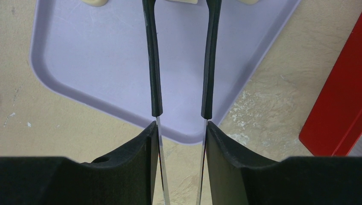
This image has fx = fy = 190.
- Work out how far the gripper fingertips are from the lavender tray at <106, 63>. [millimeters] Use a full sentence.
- Distance from the claw tips to the lavender tray at <106, 63> is estimated at 119 mm.
